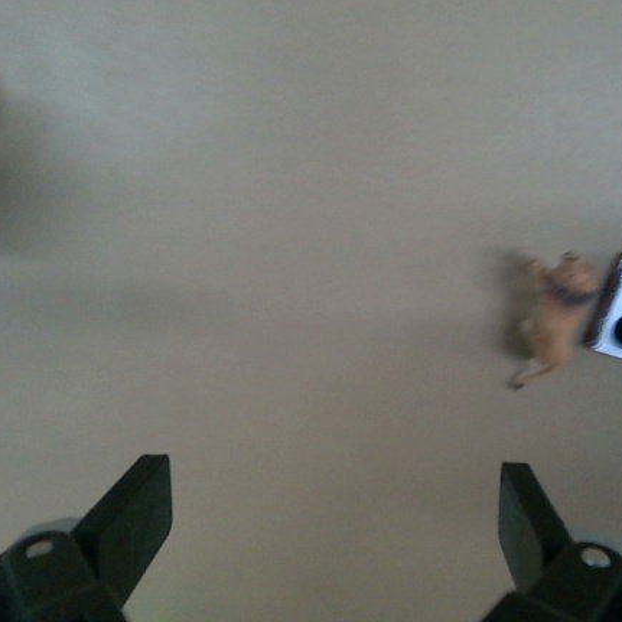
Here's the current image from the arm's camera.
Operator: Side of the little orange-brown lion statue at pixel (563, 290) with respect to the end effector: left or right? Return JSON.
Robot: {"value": "right"}
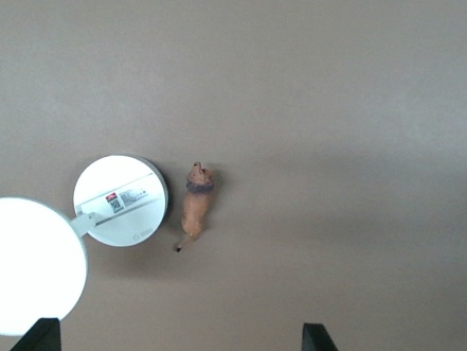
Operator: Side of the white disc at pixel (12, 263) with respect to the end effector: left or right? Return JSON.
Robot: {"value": "left"}
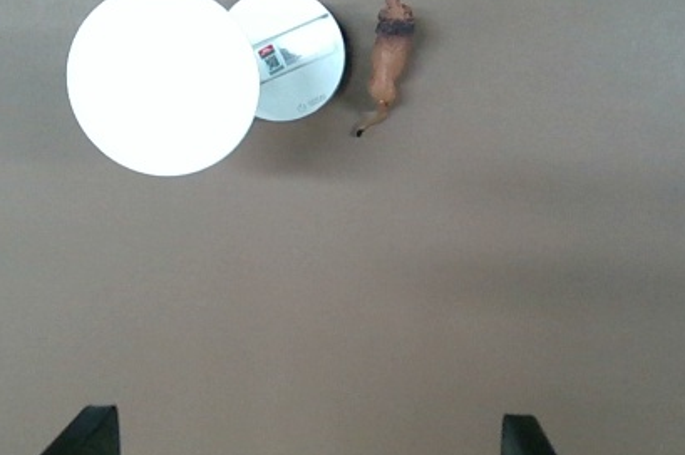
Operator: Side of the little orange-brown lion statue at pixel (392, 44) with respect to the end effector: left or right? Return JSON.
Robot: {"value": "right"}
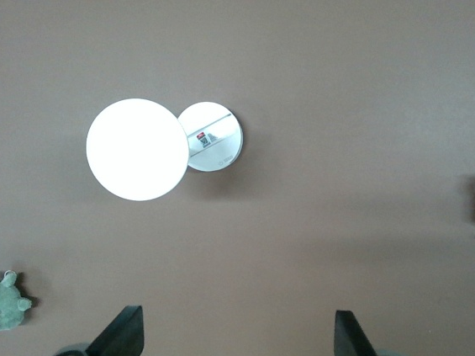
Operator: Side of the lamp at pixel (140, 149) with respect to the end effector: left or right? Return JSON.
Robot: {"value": "left"}
